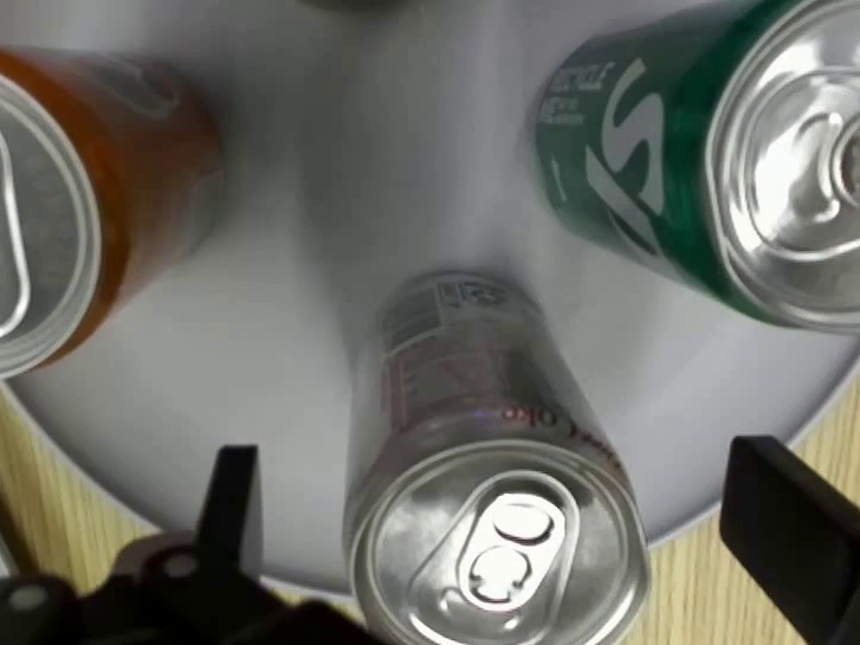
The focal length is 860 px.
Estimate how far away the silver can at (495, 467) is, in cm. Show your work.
True size: about 4.9 cm
Endpoints: (349, 477), (618, 460)
Apparent size = sqrt((618 - 349)^2 + (477 - 460)^2) = 270 px
Depth = focal length * true size / apparent size = 860 * 4.9 / 270 = 15.6 cm
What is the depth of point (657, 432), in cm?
25.5
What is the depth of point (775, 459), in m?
0.145
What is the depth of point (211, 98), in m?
0.231
